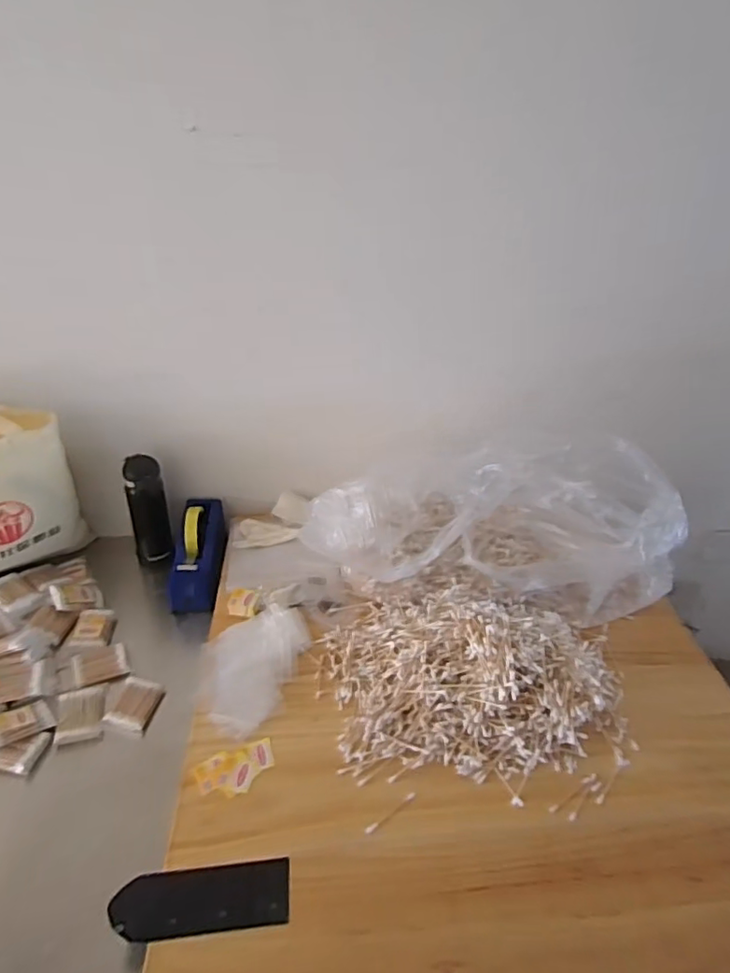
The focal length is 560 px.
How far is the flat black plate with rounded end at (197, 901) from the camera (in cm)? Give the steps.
Opposite edges: (107, 914), (289, 889)
Real span ≈ 18.7 cm
Span in the image = √((289 - 107)² + (914 - 889)²) = 184 px
Depth = focal length · real span / span in the image = 560 · 18.7 / 184 = 56.9 cm
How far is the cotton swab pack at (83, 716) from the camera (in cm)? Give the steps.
Opposite edges: (105, 685), (55, 746)
Real span ≈ 11.1 cm
Span in the image = √((105 - 55)² + (746 - 685)²) = 79 px
Depth = focal length · real span / span in the image = 560 · 11.1 / 79 = 78.7 cm
